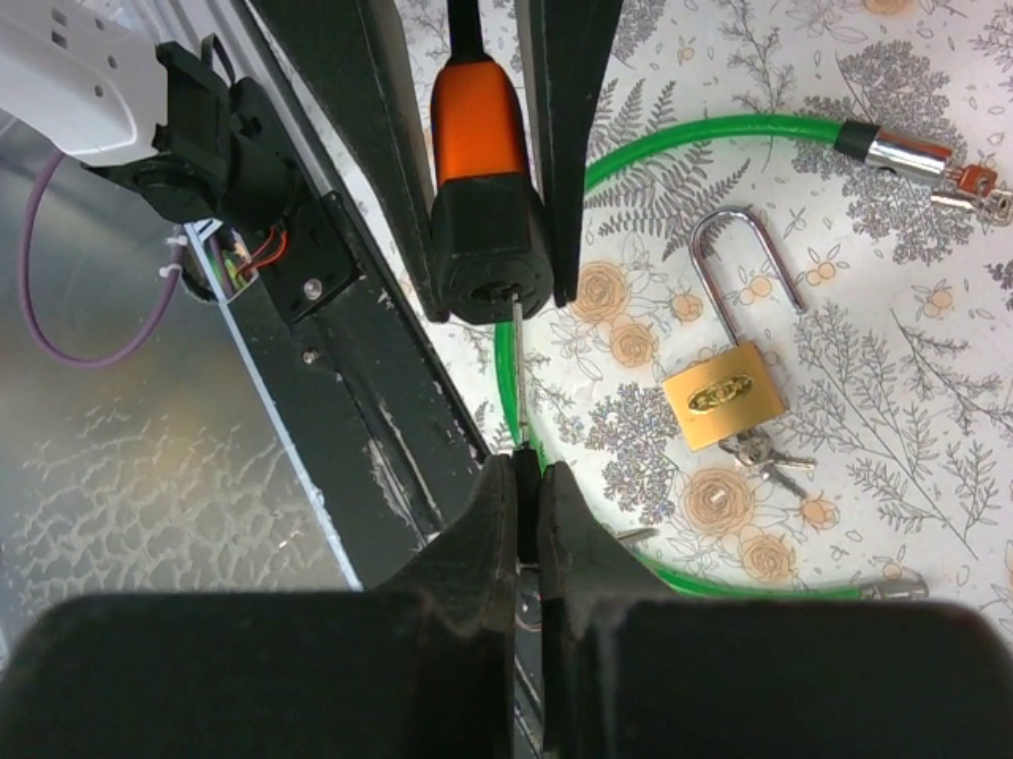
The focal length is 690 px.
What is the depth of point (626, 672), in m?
0.033
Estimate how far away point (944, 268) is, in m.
0.368
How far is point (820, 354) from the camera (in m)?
0.386
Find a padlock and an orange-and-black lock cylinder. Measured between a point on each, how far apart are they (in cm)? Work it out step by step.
Padlock: pixel (724, 396), depth ≈ 38.6 cm
Orange-and-black lock cylinder: pixel (489, 236), depth ≈ 12.6 cm
Gap across the image ≈ 11.9 cm
Depth gap = 38.6 − 12.6 = 26.0 cm
Straight-line distance = √(gap across the image² + depth gap²) = √(11.9² + 26.0²) = 28.6 cm
